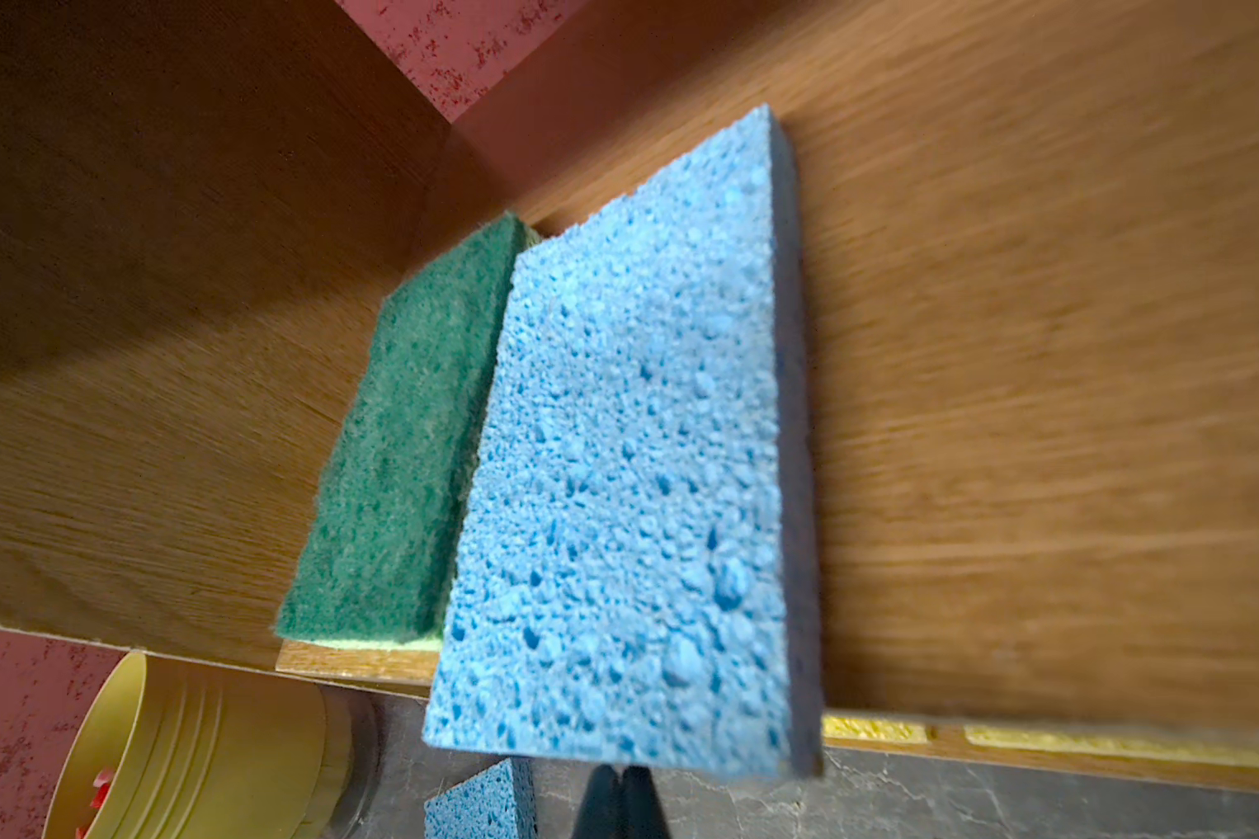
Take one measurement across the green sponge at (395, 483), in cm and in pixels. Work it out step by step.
Real size ≈ 11.4 cm
Edge pixels: (355, 648), (454, 247)
Size in pixels = √((454 − 355)² + (648 − 247)²) = 413 px
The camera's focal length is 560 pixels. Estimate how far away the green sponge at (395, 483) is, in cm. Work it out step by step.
Distance from the camera = focal length × real size / size in pixels = 560 × 11.4 / 413 = 15.5 cm
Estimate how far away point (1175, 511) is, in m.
0.07
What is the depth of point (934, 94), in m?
0.11
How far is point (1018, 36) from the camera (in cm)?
10.1
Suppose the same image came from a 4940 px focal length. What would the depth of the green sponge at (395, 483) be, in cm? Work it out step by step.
Distance from the camera = focal length × real size / size in pixels = 4940 × 11.4 / 413 = 136.4 cm
